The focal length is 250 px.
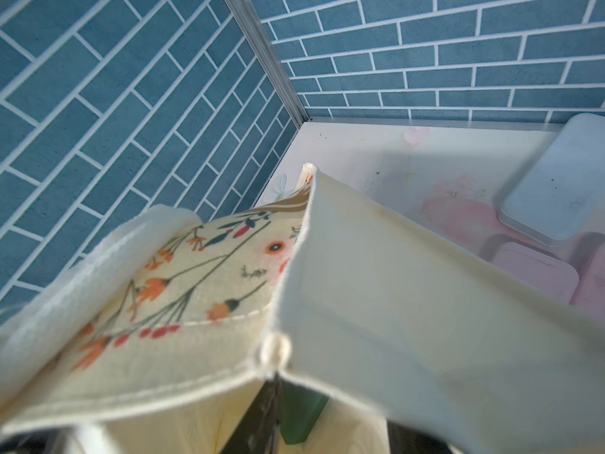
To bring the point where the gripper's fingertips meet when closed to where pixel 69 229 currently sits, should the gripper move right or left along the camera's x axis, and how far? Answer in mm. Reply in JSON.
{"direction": "left", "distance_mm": 371}

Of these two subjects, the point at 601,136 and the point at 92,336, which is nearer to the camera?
the point at 92,336

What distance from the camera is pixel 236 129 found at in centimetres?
61.5

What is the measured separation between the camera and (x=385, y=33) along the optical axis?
45.0 cm

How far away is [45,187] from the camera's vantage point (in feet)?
1.335

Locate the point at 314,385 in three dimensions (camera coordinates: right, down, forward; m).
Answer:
(0.003, 0.035, 0.060)

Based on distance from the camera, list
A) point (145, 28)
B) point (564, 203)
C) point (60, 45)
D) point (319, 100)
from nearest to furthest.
point (564, 203) → point (60, 45) → point (145, 28) → point (319, 100)

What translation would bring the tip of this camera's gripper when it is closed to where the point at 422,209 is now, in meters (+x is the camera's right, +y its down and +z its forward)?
(0.204, -0.081, 0.341)

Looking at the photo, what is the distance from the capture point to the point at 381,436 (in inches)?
10.50

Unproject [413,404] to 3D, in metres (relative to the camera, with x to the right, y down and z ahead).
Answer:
(0.032, 0.047, 0.069)

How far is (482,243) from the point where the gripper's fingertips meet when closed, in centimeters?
37.9

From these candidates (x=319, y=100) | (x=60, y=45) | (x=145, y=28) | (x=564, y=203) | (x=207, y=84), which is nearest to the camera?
(x=564, y=203)

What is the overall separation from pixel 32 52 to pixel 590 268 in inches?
29.30

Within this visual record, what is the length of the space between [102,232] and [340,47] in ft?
1.788

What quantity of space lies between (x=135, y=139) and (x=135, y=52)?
128 millimetres

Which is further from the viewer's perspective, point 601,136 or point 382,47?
point 382,47

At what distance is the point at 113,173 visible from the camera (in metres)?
0.467

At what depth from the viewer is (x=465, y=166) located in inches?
17.11

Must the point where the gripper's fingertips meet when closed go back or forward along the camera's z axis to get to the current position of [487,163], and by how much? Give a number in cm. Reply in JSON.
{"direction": "forward", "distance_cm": 32.5}

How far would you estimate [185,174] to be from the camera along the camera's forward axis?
1.806ft

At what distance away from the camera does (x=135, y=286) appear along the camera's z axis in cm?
11.0

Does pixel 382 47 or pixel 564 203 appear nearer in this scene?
pixel 564 203

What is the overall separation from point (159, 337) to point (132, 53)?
0.523 m

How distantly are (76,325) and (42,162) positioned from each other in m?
0.428

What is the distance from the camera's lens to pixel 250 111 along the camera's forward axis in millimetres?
634

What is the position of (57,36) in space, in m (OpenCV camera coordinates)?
(-0.329, -0.240, 0.386)

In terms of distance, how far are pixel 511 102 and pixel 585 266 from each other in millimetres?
295
